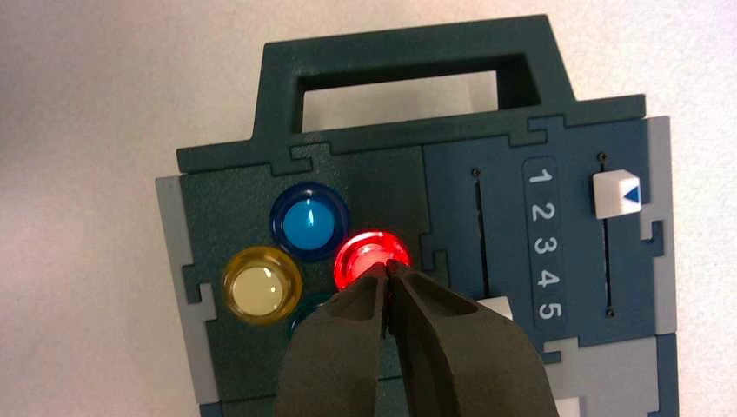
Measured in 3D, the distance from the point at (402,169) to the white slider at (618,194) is 8.8 centimetres.
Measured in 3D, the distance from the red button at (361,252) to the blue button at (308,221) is 2.5 centimetres.
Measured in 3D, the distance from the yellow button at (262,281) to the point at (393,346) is 6.4 centimetres.
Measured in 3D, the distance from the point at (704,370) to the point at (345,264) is 29.9 centimetres.
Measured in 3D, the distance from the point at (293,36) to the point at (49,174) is 17.7 centimetres.
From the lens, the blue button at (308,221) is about 14.7 centimetres away.
